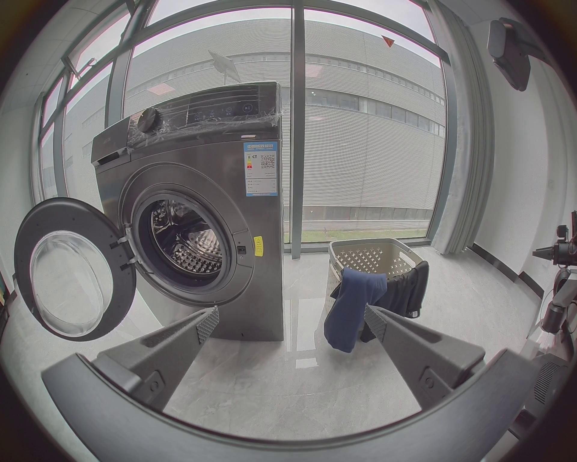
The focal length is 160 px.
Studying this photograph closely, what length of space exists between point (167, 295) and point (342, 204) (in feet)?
3.931

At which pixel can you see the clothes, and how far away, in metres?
[354,301], 0.430 metres

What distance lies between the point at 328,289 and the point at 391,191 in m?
1.019

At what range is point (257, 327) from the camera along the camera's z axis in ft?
1.678

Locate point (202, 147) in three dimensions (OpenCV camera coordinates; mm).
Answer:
(-176, -169, 271)

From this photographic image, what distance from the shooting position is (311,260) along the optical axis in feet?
3.766

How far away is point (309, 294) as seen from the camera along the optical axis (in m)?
0.835

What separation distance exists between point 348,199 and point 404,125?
802 mm

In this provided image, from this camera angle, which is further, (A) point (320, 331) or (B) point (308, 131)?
(B) point (308, 131)

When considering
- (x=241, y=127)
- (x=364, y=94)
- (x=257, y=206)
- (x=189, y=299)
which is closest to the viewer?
(x=241, y=127)

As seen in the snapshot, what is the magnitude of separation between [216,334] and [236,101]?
2.534ft

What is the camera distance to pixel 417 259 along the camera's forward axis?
1.770 ft

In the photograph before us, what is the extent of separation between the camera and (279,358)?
1.660 feet

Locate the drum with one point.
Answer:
(183, 237)

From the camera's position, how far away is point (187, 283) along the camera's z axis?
45.3 cm

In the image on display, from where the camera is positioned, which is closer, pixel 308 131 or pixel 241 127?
pixel 241 127

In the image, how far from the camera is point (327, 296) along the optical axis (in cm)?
71.1

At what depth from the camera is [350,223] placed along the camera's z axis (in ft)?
4.070

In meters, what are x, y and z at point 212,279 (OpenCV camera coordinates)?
(-0.232, 0.152, 0.438)
